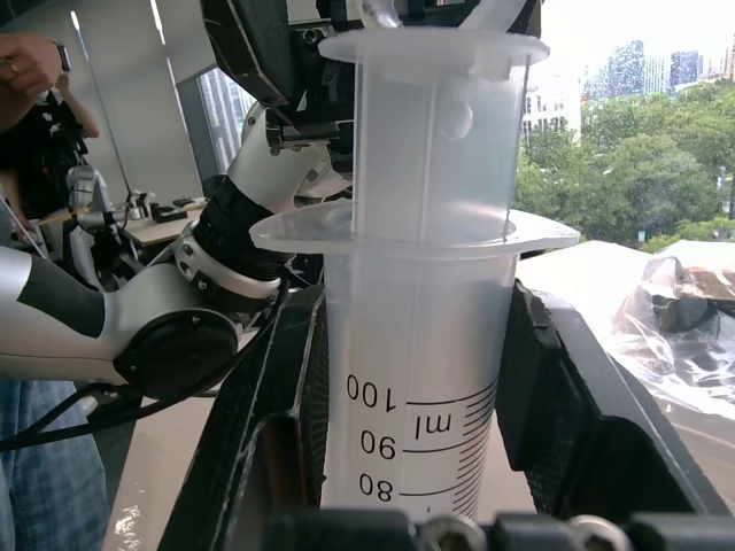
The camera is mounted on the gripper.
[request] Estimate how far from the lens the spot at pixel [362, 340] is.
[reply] It's 8.1 cm away.
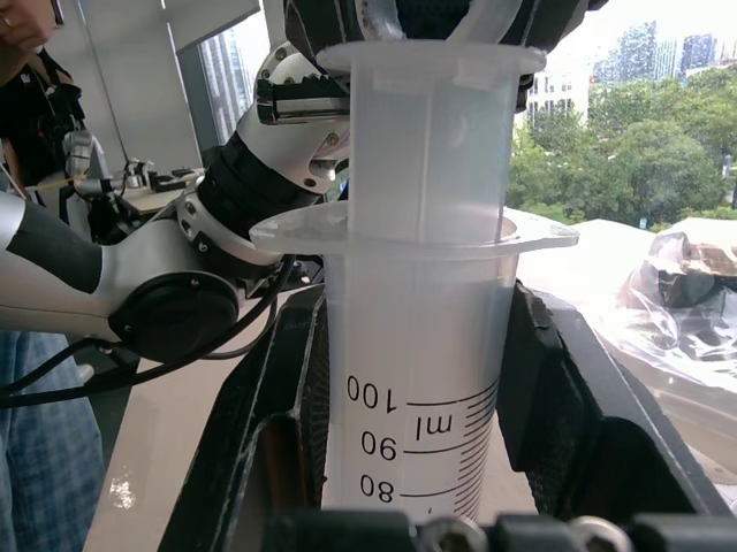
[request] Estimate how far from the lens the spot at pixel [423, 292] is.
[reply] It's 7.2 cm away.
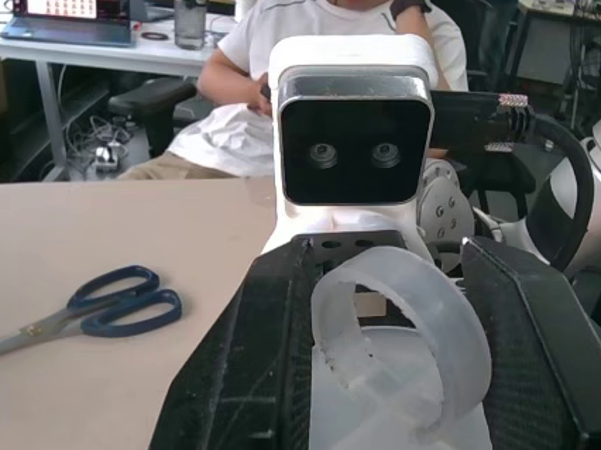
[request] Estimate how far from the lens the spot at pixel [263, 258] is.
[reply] It's 8.6 cm away.
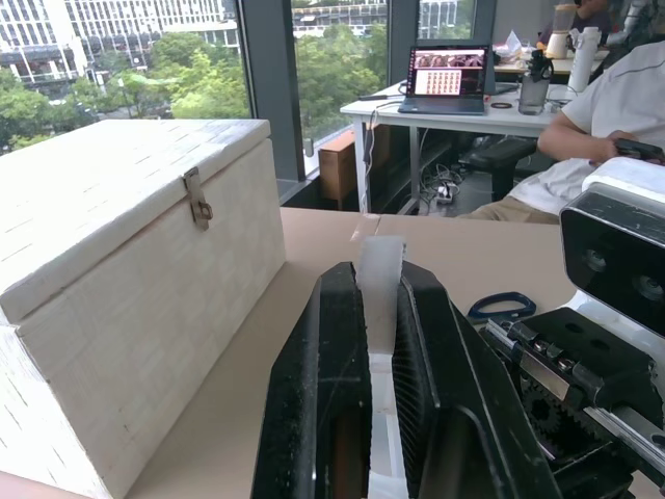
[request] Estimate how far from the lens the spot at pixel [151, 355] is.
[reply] It's 28.5 cm away.
